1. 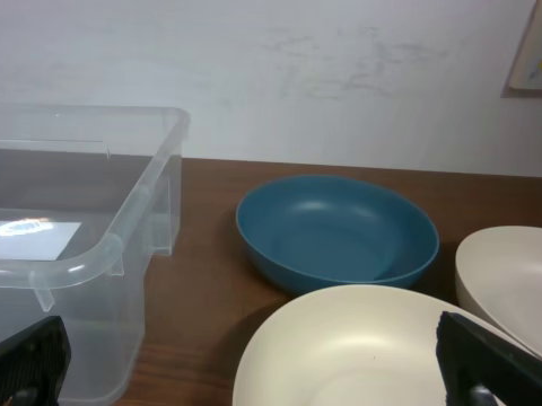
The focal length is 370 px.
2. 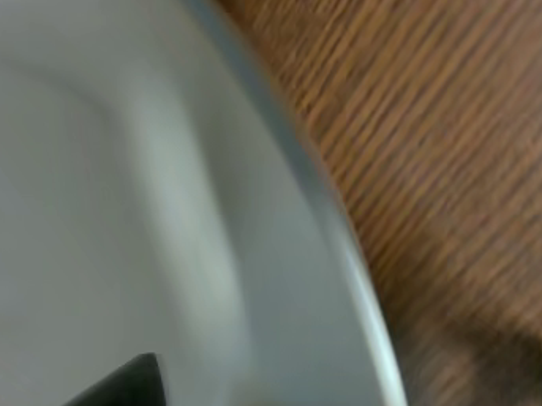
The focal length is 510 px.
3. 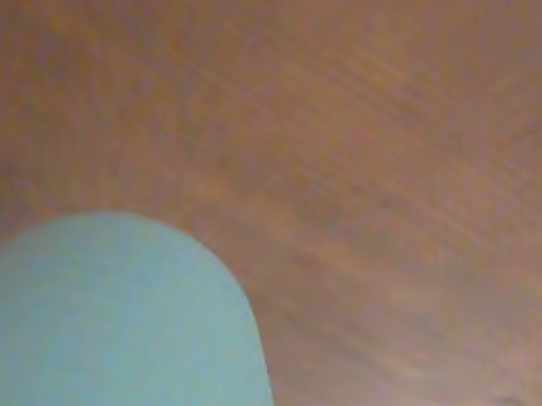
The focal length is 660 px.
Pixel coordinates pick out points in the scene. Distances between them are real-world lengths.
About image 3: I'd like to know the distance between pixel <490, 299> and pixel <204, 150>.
approx. 11.7cm
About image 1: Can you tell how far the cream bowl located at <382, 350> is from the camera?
approx. 28.7cm
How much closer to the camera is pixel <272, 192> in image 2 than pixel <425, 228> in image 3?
13.5cm
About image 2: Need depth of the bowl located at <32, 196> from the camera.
approx. 11.7cm
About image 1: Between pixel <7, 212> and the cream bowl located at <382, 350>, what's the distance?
approx. 45.3cm
